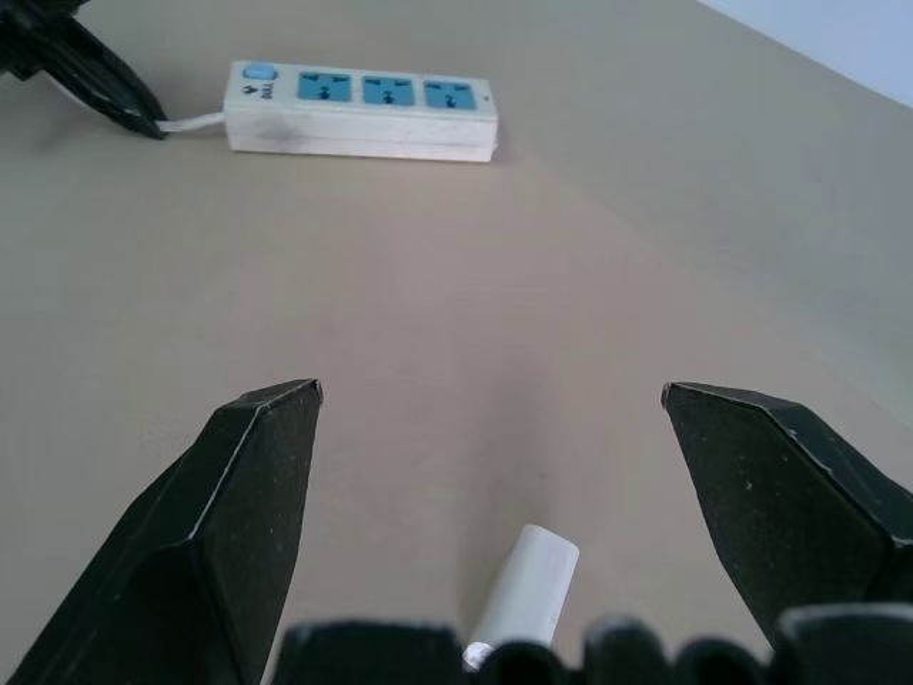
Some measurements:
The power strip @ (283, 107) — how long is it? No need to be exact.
0.18 m
